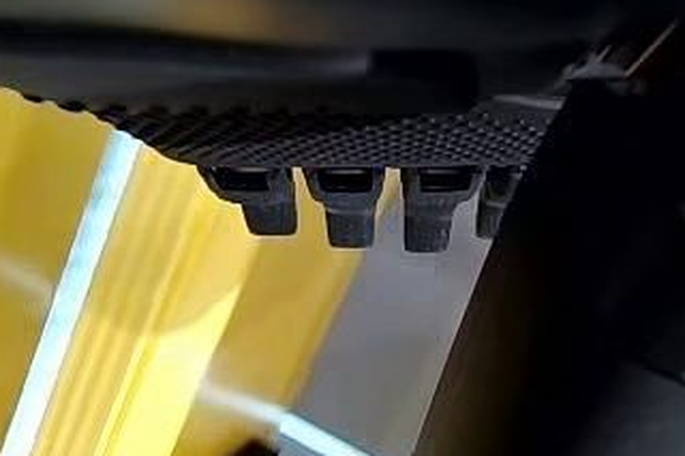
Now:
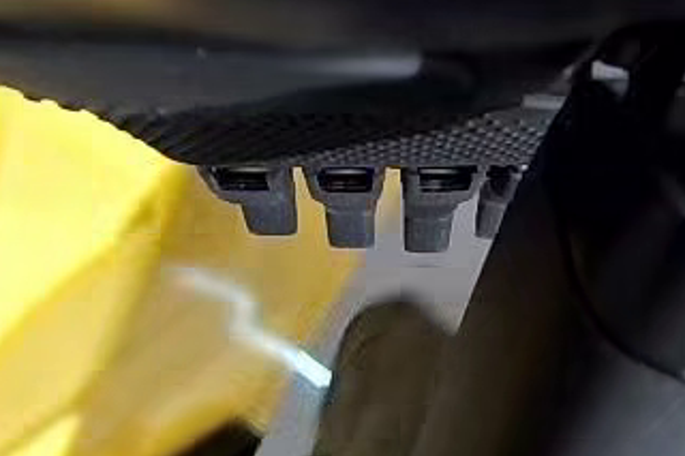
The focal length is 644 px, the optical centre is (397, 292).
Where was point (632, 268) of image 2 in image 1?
on the gripper
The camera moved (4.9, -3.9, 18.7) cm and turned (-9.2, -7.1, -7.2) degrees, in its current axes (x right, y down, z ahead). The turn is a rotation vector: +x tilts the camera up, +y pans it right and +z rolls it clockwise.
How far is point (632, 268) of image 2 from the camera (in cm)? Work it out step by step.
Match in image 1: it moves with the camera, so can't triangulate
Depth by eye ≈ 5.2 cm
